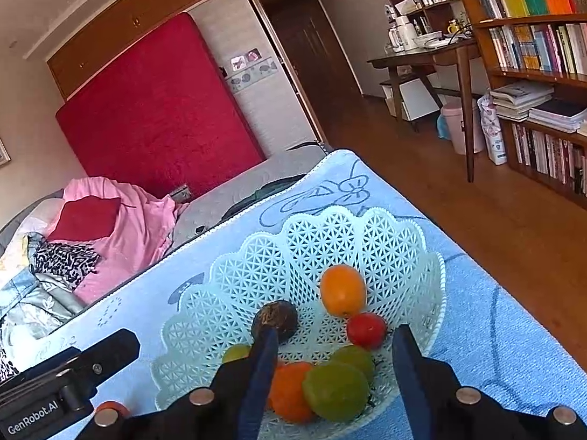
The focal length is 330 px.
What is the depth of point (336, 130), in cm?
375.9
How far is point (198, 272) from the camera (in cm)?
42.7
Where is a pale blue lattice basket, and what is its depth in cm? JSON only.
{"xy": [274, 266], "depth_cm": 30.1}
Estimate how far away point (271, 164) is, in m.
2.12
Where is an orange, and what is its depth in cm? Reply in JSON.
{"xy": [342, 285], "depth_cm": 24.1}
